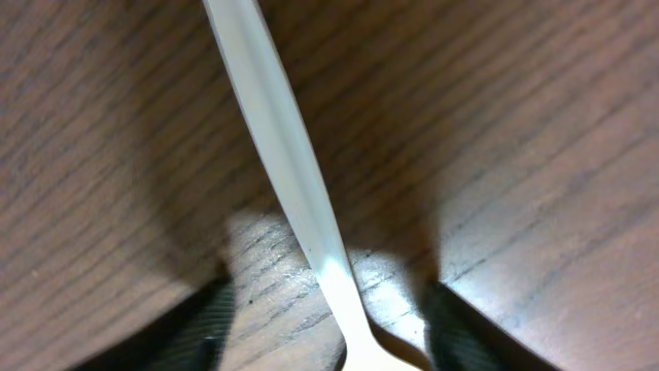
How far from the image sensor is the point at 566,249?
0.290 feet

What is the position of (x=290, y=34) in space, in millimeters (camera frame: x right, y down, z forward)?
(-7, -31, 70)

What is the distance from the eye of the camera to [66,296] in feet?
0.320

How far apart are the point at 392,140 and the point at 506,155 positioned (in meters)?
0.027

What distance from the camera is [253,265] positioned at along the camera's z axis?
9.2cm

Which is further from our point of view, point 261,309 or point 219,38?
point 261,309

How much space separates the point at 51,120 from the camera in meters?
0.077

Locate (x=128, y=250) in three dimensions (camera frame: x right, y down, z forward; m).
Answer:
(-0.054, 0.018, 0.091)

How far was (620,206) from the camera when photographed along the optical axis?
3.28 inches

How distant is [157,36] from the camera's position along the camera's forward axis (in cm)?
7.0

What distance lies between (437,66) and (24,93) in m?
0.092

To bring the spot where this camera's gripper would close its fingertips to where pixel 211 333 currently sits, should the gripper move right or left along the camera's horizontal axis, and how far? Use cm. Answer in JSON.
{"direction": "left", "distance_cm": 2.8}

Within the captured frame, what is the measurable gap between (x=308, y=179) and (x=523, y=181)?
5.3 cm

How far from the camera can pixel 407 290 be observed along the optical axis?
9.4 centimetres

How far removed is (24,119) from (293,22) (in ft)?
0.220

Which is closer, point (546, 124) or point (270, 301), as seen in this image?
point (546, 124)

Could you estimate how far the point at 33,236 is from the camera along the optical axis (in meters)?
0.090

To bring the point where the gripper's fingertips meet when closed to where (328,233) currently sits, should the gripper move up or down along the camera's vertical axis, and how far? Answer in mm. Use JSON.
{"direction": "up", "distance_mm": 22}

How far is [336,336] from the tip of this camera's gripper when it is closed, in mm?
14

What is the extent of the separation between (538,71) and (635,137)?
0.030 m

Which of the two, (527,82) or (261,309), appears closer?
(527,82)

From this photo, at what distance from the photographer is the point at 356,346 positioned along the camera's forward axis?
0.324 ft

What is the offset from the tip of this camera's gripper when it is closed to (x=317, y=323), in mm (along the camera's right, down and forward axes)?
(-2, 7, 5)

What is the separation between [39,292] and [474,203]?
0.410 feet

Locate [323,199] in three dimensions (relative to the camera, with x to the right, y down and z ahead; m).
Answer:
(-0.001, 0.004, 0.083)
